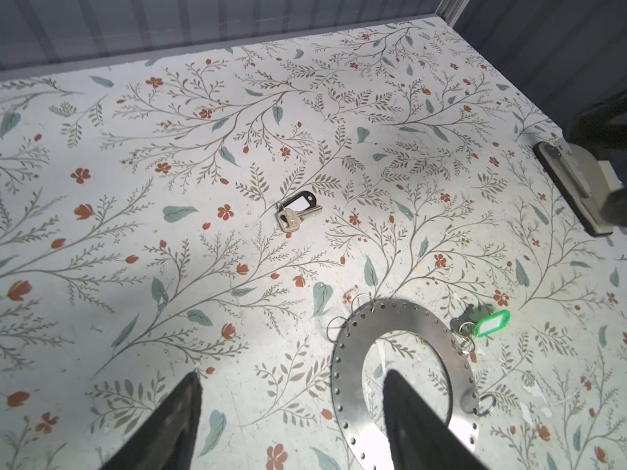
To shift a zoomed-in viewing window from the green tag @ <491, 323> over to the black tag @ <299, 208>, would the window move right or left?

Left.

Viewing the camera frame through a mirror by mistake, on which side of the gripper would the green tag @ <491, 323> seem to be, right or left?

Left.

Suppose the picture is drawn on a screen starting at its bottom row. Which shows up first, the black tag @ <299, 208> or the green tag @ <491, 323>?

The green tag.

